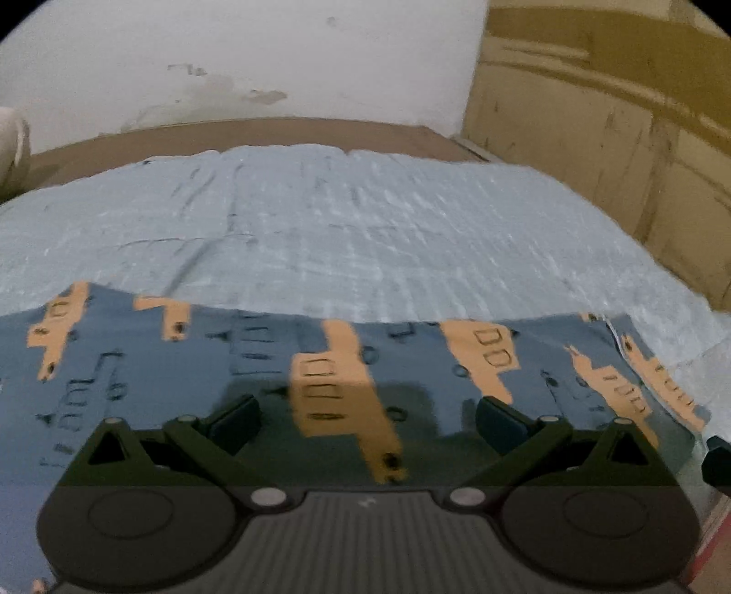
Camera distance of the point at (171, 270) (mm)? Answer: 240 mm
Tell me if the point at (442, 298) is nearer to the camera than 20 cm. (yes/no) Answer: no
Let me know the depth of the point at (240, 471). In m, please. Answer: 0.066 m
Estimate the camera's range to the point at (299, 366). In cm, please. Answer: 17.5 cm
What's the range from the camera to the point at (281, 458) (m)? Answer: 0.135 m
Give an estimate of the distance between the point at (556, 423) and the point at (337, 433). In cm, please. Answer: 9.6 cm
